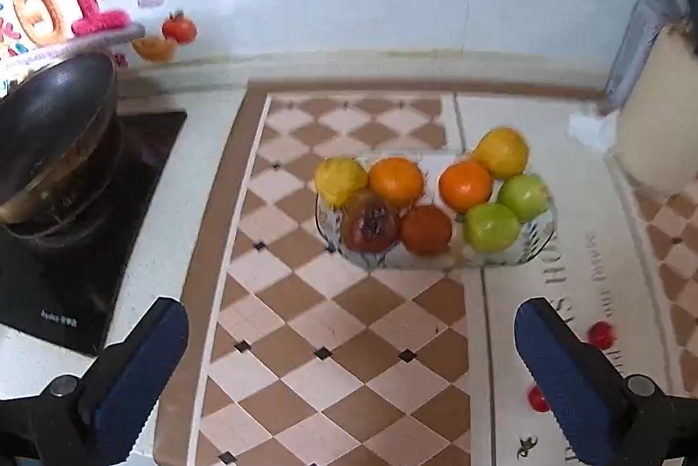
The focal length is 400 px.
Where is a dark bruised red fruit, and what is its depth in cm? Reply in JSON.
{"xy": [370, 225], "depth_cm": 38.8}
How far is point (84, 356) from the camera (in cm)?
36.6
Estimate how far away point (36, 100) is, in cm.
49.6
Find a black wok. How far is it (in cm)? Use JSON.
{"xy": [38, 138], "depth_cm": 49.7}
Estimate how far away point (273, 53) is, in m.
0.612
